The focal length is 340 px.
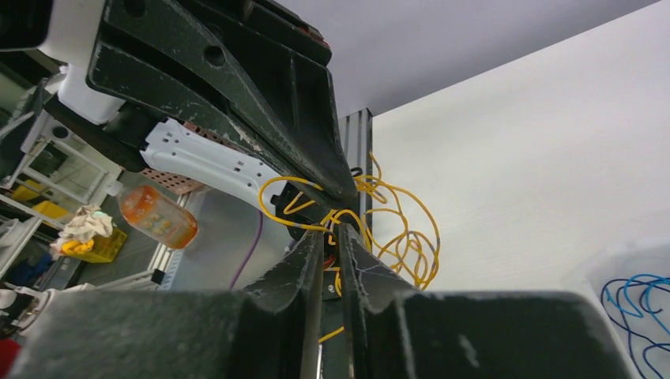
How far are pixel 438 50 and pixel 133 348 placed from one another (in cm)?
68.3

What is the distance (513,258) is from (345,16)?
46.4 cm

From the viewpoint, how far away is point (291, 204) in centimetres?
42.9

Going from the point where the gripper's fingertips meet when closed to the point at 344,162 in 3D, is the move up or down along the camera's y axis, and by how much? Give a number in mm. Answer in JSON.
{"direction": "up", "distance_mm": 30}

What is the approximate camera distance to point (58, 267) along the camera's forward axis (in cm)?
288.7

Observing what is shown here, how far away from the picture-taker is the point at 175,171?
46.4cm

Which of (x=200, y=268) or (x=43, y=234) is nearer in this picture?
(x=200, y=268)

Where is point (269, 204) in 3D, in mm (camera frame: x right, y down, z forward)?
(-81, 17, 435)

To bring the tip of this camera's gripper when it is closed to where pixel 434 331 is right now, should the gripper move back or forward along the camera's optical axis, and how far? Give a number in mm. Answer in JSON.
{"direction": "back", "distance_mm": 118}

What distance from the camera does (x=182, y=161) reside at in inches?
17.47

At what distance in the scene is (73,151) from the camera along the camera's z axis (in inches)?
154.53

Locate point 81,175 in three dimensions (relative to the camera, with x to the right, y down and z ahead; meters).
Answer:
(-2.859, -0.172, 3.848)

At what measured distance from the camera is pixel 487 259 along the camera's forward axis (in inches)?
16.14

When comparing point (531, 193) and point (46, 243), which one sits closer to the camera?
point (531, 193)

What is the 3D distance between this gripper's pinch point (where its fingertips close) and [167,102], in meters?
0.091

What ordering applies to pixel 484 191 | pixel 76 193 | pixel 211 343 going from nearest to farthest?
pixel 211 343 → pixel 484 191 → pixel 76 193

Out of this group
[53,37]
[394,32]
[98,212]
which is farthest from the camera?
[98,212]

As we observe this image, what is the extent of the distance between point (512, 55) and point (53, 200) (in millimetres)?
4427

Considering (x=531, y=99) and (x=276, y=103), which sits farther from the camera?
(x=531, y=99)

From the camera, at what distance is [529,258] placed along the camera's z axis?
1.263 ft

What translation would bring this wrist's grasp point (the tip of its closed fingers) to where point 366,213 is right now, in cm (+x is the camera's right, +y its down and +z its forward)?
(5.6, 2.0, 40.4)

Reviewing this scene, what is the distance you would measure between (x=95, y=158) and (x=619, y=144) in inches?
187.64

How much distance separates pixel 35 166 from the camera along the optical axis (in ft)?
12.100

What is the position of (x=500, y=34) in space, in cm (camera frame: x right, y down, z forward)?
(29.1, -27.3, 59.0)

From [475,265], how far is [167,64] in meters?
0.391

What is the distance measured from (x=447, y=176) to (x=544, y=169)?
12.6cm

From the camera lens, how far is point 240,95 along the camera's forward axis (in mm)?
142
